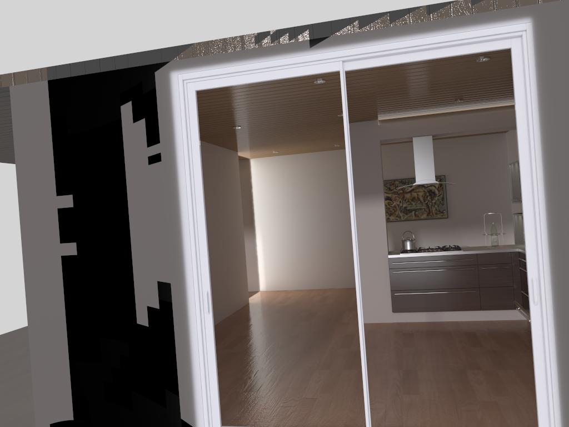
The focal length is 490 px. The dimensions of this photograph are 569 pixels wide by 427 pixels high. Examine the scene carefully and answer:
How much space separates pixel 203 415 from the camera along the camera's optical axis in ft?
11.4

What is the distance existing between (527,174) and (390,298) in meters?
3.79

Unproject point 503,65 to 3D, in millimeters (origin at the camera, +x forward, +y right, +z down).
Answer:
(4282, 1905, -1282)

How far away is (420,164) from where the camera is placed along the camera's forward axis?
6501 millimetres

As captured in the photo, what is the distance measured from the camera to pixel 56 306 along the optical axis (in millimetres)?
3742

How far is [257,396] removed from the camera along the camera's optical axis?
4.28 m

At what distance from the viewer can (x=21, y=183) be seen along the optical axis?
3790 mm

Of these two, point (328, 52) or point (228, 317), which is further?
point (228, 317)

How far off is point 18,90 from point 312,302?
5.79 meters

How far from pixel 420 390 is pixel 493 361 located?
3.39ft

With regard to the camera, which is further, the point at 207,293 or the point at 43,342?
the point at 43,342

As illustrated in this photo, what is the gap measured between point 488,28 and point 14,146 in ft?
11.4

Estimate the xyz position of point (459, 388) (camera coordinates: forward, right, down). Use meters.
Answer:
(4.10, 1.45, 1.46)

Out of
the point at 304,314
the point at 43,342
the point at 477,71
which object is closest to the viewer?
the point at 43,342

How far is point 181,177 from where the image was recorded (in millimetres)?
3484

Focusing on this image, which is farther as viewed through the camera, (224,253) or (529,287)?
(224,253)

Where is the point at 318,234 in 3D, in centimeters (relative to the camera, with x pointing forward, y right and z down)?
(973, 66, 42)

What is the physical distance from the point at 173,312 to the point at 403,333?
3.38 meters

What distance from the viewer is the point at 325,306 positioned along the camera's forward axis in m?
8.00

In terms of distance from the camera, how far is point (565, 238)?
9.60 feet

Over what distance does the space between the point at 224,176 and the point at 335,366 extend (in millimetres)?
4066

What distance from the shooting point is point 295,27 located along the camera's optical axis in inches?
129

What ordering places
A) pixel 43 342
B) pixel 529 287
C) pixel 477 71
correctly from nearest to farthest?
pixel 529 287 < pixel 43 342 < pixel 477 71
